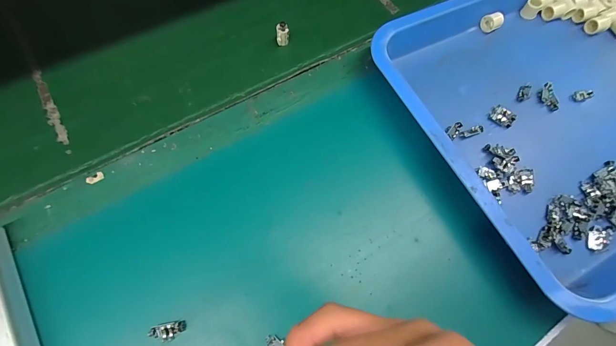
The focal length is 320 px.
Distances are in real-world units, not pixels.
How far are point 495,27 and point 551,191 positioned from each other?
0.217 m

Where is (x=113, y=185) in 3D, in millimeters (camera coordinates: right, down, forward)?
(-184, 11, 305)

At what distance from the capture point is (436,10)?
1.248 feet

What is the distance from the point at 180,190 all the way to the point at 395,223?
0.680 ft

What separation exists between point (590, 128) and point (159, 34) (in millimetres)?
503

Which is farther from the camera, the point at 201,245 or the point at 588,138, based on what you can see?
the point at 588,138

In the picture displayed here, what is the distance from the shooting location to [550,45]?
40.8cm

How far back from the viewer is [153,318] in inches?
10.27

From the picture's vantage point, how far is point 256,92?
1.182 ft

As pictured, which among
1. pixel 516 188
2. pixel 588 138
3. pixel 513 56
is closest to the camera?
pixel 516 188

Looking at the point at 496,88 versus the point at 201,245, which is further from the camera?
the point at 496,88

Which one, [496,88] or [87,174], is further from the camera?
[496,88]

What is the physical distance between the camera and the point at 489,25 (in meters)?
0.408

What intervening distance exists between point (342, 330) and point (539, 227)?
0.265 metres

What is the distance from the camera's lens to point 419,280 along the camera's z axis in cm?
29.2

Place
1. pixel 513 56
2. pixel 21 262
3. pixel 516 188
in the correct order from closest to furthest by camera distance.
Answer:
pixel 21 262, pixel 516 188, pixel 513 56

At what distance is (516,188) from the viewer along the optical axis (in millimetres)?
326

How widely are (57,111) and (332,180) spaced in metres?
0.293

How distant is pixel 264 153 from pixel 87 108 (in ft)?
0.639

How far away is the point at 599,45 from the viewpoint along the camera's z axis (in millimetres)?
420

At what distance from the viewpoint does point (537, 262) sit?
10.49 inches

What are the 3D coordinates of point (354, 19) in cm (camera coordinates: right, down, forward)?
(6.0, -20.1, 42.3)

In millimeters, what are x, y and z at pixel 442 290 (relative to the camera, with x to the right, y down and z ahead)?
(121, 105, 291)
